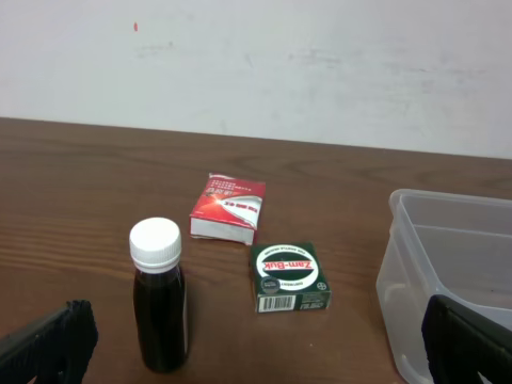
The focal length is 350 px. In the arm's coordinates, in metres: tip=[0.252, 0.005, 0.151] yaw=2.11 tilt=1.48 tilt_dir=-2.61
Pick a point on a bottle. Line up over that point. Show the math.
Bottle: pixel (159, 293)
Where the gripper would land: below the picture
Offset right in the picture ~ -0.047 m
Offset up in the picture ~ 0.082 m
Picture right, in the arm's axes = (cos(yaw), sin(yaw)) = (cos(2.11), sin(2.11)) = (-0.513, 0.858)
Picture up, in the arm's axes = (-sin(yaw), cos(yaw)) = (-0.858, -0.513)
Move = offset right * picture right + offset up * picture up = -0.047 * (-0.513, 0.858) + 0.082 * (-0.858, -0.513) = (-0.046, -0.082) m
Goal = tip + move = (0.252, 0.005) + (-0.046, -0.082) = (0.206, -0.077) m
Distance to move = sqrt((-0.046)**2 + (-0.082)**2) = 0.094 m
Lined up to begin with (within 0.02 m)? 0.094 >= 0.02, so no
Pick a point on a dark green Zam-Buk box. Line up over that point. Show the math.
Dark green Zam-Buk box: pixel (289, 281)
Where the gripper would land: below the picture
Offset right in the picture ~ 0.046 m
Offset up in the picture ~ 0.149 m
Picture right, in the arm's axes = (cos(yaw), sin(yaw)) = (cos(2.11), sin(2.11)) = (-0.513, 0.858)
Picture up, in the arm's axes = (-sin(yaw), cos(yaw)) = (-0.858, -0.513)
Move = offset right * picture right + offset up * picture up = 0.046 * (-0.513, 0.858) + 0.149 * (-0.858, -0.513) = (-0.151, -0.037) m
Goal = tip + move = (0.252, 0.005) + (-0.151, -0.037) = (0.101, -0.032) m
Distance to move = sqrt((-0.151)**2 + (-0.037)**2) = 0.155 m
Lined up to begin with (within 0.02 m)? 0.155 >= 0.02, so no
